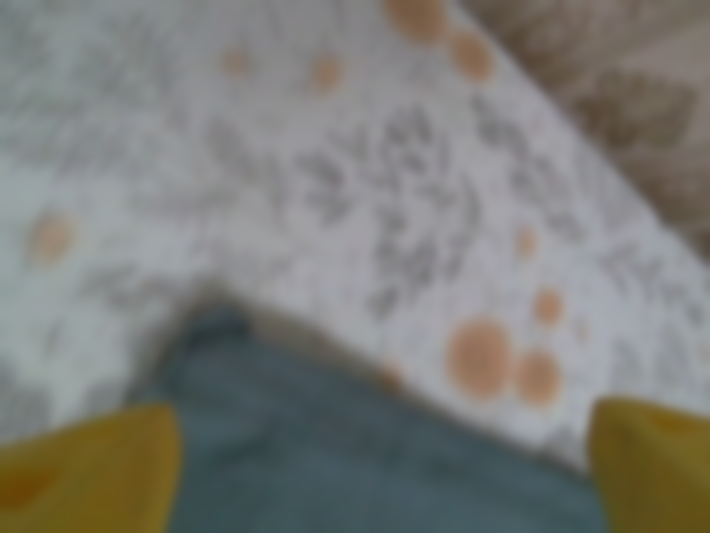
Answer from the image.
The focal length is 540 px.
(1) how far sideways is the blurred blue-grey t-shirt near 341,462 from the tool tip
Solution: 0.6 inches left
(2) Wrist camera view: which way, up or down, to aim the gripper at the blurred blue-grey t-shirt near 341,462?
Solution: down
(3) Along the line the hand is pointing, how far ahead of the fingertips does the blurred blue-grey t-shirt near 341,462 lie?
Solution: 3.5 inches
